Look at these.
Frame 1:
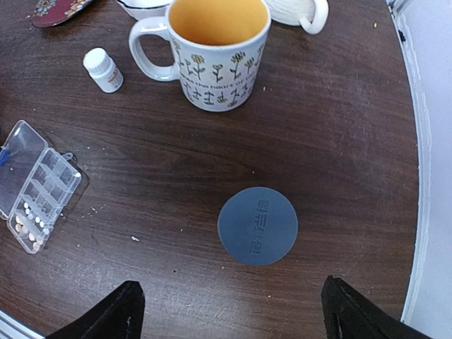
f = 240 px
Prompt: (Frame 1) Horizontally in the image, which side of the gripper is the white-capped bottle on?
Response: left

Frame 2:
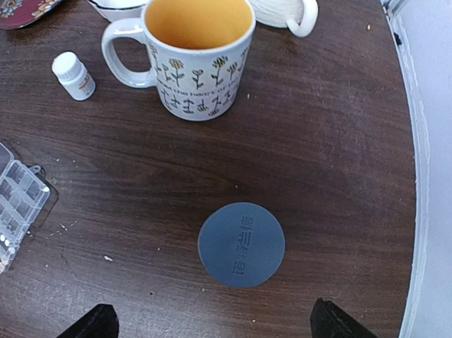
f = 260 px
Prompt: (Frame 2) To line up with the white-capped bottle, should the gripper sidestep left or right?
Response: left

